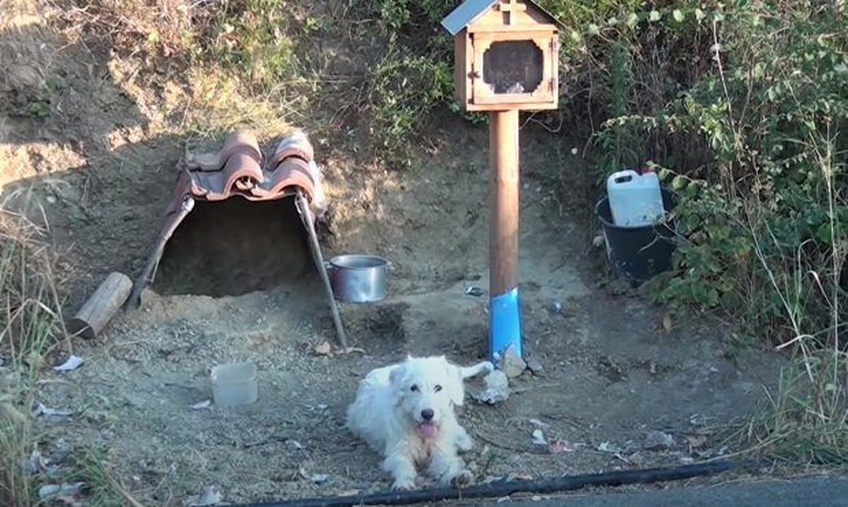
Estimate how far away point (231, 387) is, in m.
6.012
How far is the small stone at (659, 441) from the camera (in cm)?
557.8
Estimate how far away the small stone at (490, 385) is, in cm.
608.2
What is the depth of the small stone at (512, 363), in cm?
636.7
